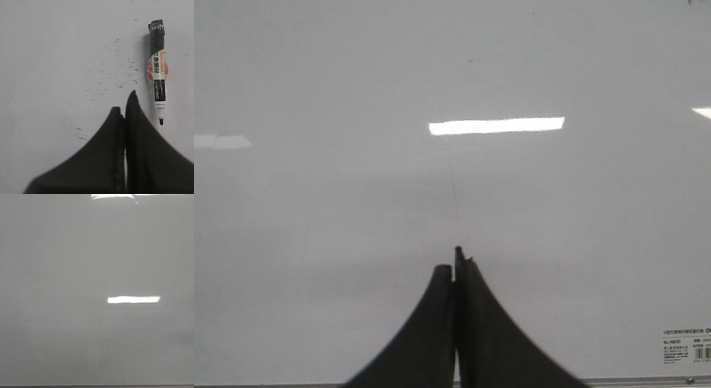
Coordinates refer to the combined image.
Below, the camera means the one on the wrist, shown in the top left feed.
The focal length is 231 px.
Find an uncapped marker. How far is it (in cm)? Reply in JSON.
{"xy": [158, 73], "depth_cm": 30.1}
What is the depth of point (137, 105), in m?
0.114
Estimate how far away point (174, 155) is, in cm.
7.5
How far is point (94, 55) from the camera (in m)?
0.335
